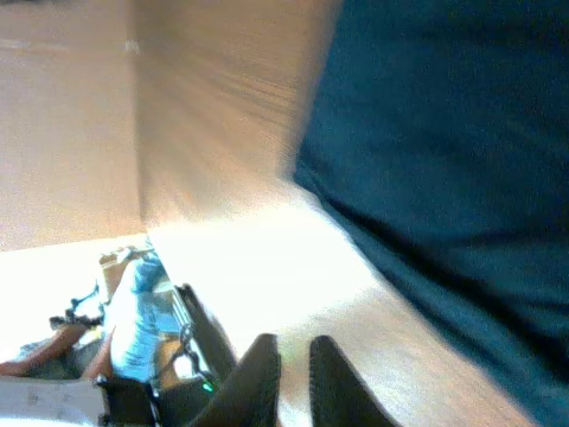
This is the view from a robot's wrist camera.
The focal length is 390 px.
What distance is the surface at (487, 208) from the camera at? Somewhere near 16.2 centimeters.
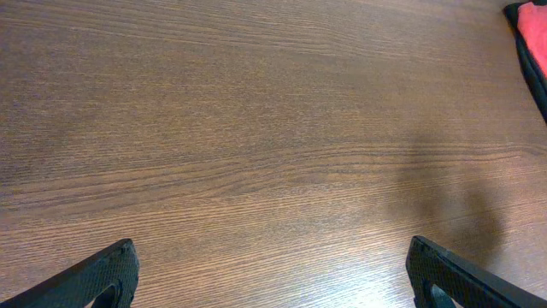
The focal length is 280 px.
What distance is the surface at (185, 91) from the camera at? Somewhere near 28.2 centimeters.
